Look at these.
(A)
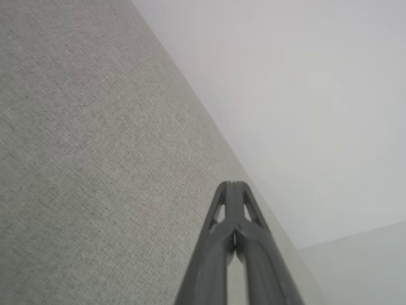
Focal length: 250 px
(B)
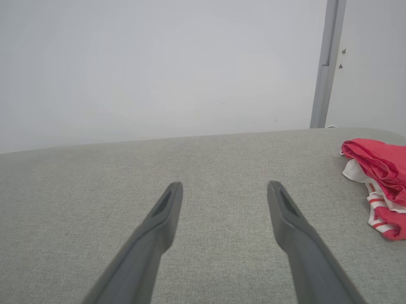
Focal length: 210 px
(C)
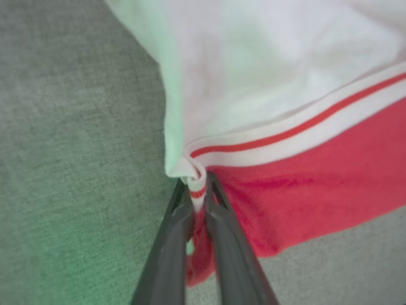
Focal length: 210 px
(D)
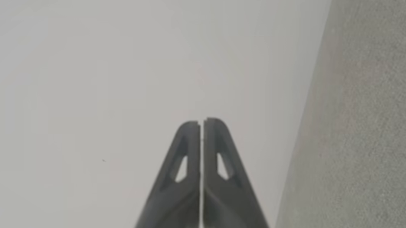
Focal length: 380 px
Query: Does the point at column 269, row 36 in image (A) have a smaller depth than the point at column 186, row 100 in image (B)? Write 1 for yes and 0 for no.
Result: 1
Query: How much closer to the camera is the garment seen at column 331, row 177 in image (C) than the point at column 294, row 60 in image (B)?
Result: 43.8 cm
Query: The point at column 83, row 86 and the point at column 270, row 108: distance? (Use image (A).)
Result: 44.8 cm
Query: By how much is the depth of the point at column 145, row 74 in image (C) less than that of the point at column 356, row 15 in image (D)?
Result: 23.4 cm
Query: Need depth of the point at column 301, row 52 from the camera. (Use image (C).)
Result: 8.2 cm
